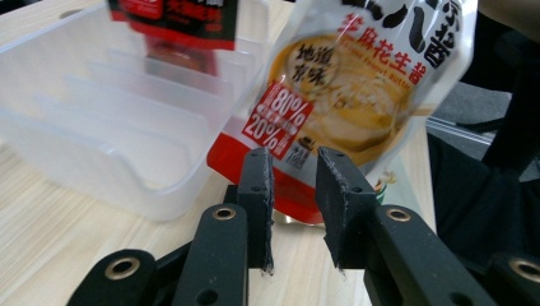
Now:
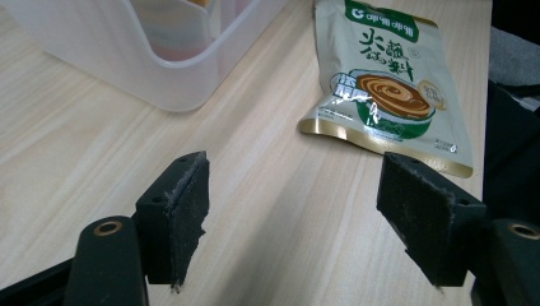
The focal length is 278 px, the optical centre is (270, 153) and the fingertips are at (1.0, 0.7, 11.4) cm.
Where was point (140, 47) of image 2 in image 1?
[136, 185]
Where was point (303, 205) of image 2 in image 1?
[284, 292]
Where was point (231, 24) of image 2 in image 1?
[201, 157]
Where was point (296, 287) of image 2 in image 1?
out of view
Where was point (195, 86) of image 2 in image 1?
[180, 202]
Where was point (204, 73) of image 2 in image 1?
[187, 192]
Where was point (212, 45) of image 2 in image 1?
[190, 173]
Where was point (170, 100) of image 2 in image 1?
[159, 213]
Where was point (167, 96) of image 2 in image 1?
[157, 211]
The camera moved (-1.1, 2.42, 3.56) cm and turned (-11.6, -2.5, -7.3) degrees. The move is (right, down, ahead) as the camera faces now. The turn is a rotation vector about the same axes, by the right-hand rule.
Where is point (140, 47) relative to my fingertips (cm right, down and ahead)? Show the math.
Same point in image 1: (136, 185)
Lens distortion: small
With the camera's turn undone = (136, 185) rotated by (11.6, 2.5, 7.3) degrees = (151, 112)
Disparity in y = 112 - 47 = 65 px
Pixels from centre = 112 - 153 = -41 px
Depth = (focal length * move down - pixels from centre * move ahead) / disparity = (278 * 2.42 - (-41) * 3.56) / 65 = (672.76 - (-145.96)) / 65 = 818.72 / 65 = 12.6 cm
Right of the camera = (x - centre x) * depth / focal length = (140 - 270) * 12.6 / 278 = -5.9 cm
Down from the camera = (y - centre y) * depth / focal length = (47 - 153) * 12.6 / 278 = -4.8 cm
From the fingertips = (right, down, depth) - fingertips = (-5.9, -4.8, 12.6) - (1.0, 0.7, 11.4) = (-6.9, -5.5, 1.2) cm
Would the fingertips close on that exact spot? no
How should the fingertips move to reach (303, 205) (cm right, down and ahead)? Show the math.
Same point in image 1: (284, 292)
Lens distortion: small
With the camera's turn undone = (284, 292) rotated by (11.6, 2.5, 7.3) degrees = (282, 229)
Disparity in y = 229 - 205 = 24 px
Pixels from centre = 229 - 153 = 76 px
Depth = (focal length * move down - pixels from centre * move ahead) / disparity = (278 * 2.42 - 76 * 3.56) / 24 = (672.76 - 270.56) / 24 = 402.2 / 24 = 16.8 cm
Right of the camera = (x - centre x) * depth / focal length = (303 - 270) * 16.8 / 278 = 2.0 cm
Down from the camera = (y - centre y) * depth / focal length = (205 - 153) * 16.8 / 278 = 3.1 cm
From the fingertips = (right, down, depth) - fingertips = (2.0, 3.1, 16.8) - (1.0, 0.7, 11.4) = (1.0, 2.4, 5.4) cm
Would the fingertips close on that exact spot? no
